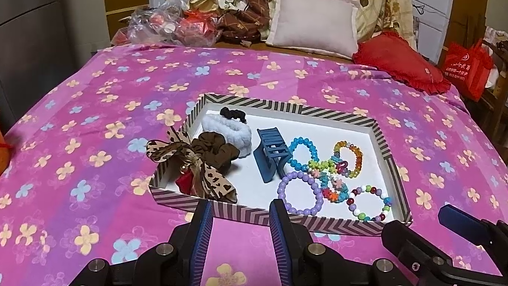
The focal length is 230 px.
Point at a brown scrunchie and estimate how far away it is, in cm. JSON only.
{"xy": [211, 146], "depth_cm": 29.4}
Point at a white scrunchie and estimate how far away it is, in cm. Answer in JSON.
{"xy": [236, 133], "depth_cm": 31.3}
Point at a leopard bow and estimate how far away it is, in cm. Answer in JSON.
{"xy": [209, 185], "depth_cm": 24.8}
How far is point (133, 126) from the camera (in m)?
0.398
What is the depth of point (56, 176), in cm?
29.8
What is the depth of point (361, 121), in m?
0.387
